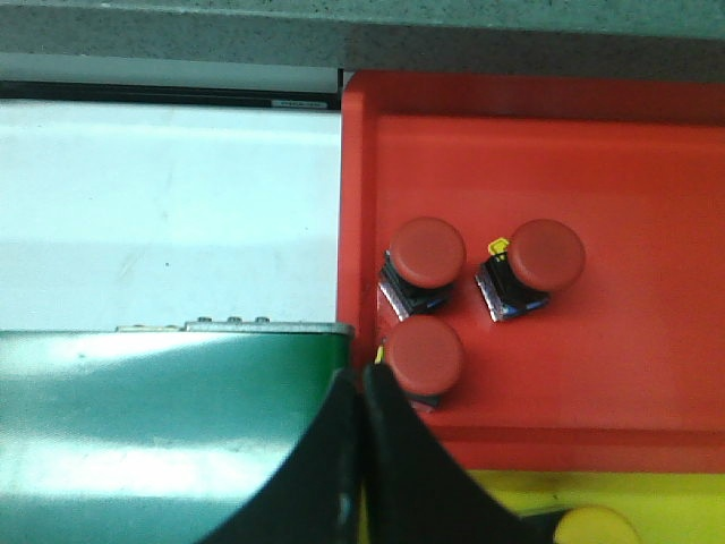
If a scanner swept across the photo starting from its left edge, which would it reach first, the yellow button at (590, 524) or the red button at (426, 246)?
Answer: the red button
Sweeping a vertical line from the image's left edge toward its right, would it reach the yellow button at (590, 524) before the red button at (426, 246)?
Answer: no
